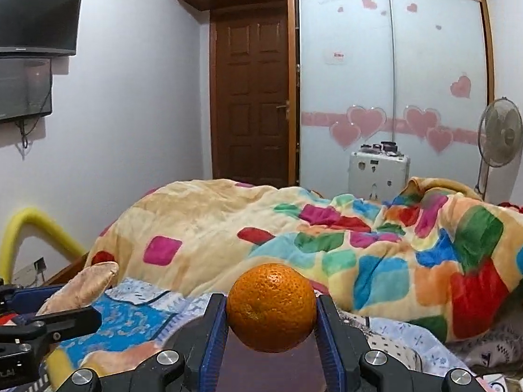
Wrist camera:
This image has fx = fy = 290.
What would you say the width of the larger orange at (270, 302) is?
It's about 0.033 metres across.
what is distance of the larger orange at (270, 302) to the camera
About 0.100 metres.
